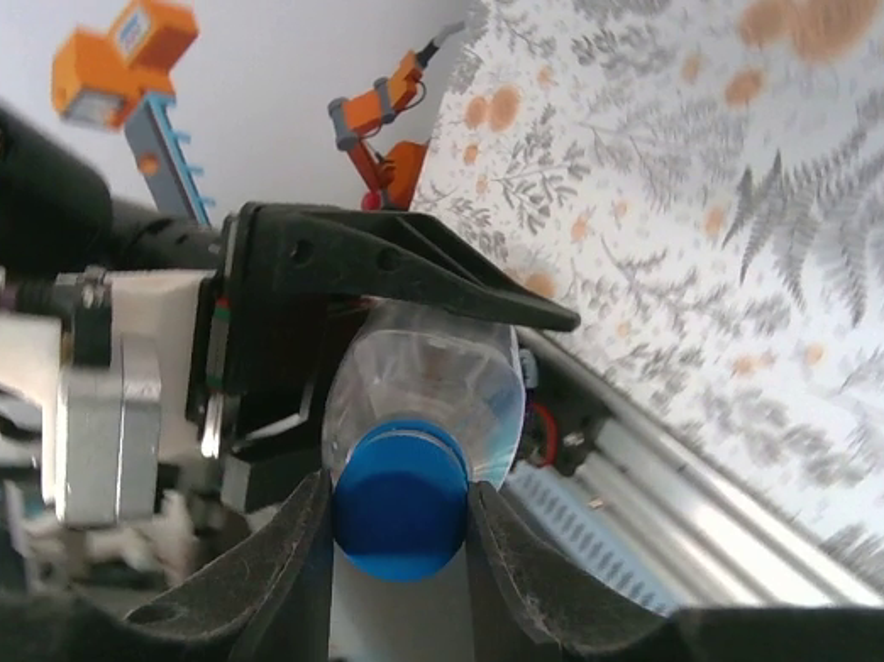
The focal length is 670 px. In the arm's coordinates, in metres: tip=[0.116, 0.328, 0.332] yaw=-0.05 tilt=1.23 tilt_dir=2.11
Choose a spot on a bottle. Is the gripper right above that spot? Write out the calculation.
Bottle: pixel (425, 407)
Where the gripper would land: (403, 489)
Gap right in the picture ≈ -0.022 m (measured in the arm's xy plane; from this camera angle, the point appears right of the landing spot)
Gap up in the picture ≈ 0.019 m
Picture right, in the arm's axes = (cos(yaw), sin(yaw)) = (cos(-0.05), sin(-0.05)) = (0.999, -0.050)
Picture up, in the arm's axes = (-sin(yaw), cos(yaw)) = (0.050, 0.999)
Move = gap right * picture right + gap up * picture up = -0.022 * (0.999, -0.050) + 0.019 * (0.050, 0.999) = (-0.021, 0.020) m
New position = tip + move = (0.116, 0.328) + (-0.021, 0.020) = (0.095, 0.348) m
Length of the move = sqrt((-0.021)^2 + 0.020^2) = 0.029 m
Lined up (within 0.02 m)? 0.029 >= 0.02, so no
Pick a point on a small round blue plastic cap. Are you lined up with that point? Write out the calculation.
Small round blue plastic cap: pixel (398, 540)
Where the gripper would land: (403, 489)
Gap right in the picture ≈ 0.039 m
Gap up in the picture ≈ -0.003 m
Picture right, in the arm's axes = (cos(yaw), sin(yaw)) = (cos(-0.05), sin(-0.05)) = (0.999, -0.050)
Picture up, in the arm's axes = (-sin(yaw), cos(yaw)) = (0.050, 0.999)
Move = gap right * picture right + gap up * picture up = 0.039 * (0.999, -0.050) + (-0.003) * (0.050, 0.999) = (0.039, -0.005) m
New position = tip + move = (0.116, 0.328) + (0.039, -0.005) = (0.155, 0.323) m
Length of the move = sqrt(0.039^2 + (-0.005)^2) = 0.039 m
Lined up (within 0.02 m)? 0.039 >= 0.02, so no
